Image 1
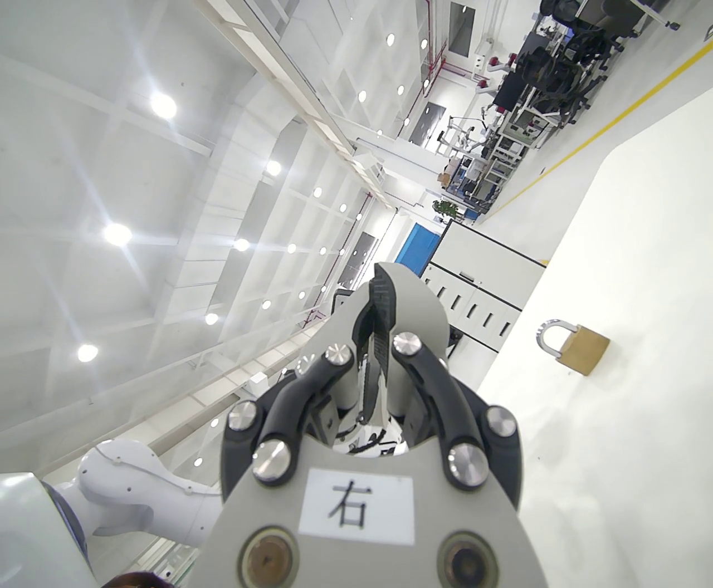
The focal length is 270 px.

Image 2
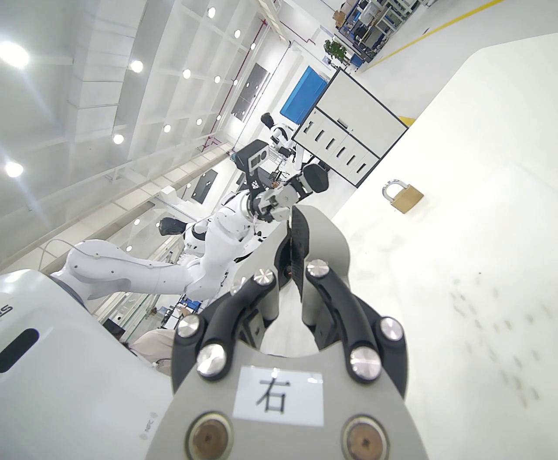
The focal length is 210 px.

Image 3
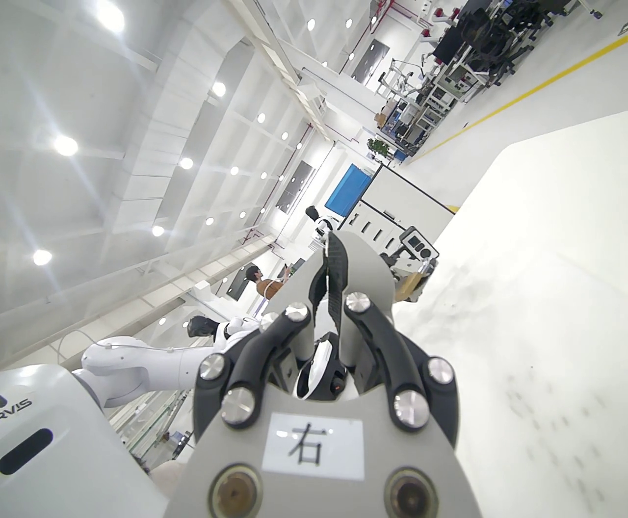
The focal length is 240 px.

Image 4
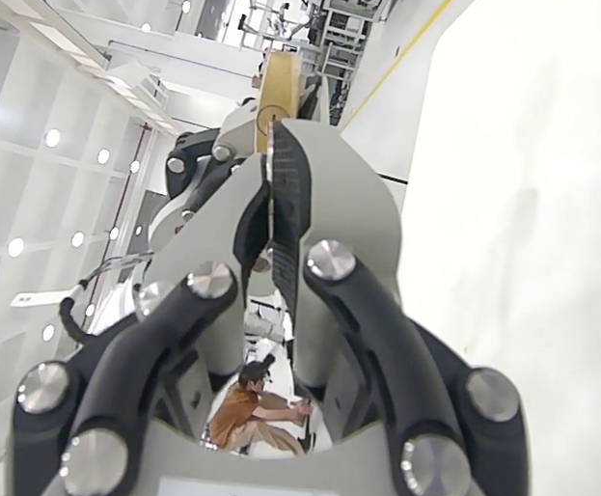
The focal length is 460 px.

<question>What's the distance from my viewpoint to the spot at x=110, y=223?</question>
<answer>6.89 metres</answer>
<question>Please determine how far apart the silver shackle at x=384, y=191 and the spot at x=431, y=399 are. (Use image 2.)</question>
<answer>0.28 metres</answer>
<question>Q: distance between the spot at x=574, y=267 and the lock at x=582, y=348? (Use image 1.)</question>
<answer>0.17 metres</answer>
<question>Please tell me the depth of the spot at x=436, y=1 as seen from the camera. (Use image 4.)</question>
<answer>3.42 metres</answer>
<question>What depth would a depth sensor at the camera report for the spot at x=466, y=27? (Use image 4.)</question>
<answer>0.48 metres</answer>
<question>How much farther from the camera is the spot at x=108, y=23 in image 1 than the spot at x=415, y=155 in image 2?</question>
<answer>1.70 metres</answer>
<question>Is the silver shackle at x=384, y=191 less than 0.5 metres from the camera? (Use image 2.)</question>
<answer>yes</answer>
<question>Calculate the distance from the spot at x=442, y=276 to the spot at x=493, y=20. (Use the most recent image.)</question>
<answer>0.24 metres</answer>
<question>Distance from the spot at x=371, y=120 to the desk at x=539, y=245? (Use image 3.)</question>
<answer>5.92 metres</answer>
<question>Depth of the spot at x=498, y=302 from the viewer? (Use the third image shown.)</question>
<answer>0.29 metres</answer>
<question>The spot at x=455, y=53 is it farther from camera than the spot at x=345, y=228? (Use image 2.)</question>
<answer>yes</answer>
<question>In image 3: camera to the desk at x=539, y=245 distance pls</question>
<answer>0.28 metres</answer>
